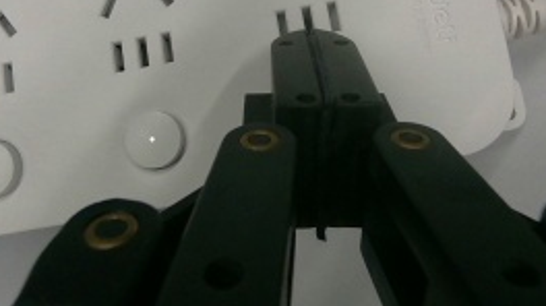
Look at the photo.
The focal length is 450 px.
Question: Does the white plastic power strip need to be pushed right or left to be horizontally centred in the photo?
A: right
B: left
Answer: A

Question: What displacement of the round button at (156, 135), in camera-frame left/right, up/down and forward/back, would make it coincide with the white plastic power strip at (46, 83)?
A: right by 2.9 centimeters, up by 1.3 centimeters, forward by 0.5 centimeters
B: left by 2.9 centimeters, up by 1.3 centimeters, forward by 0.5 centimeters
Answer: B

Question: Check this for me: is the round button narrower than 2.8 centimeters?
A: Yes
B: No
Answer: A

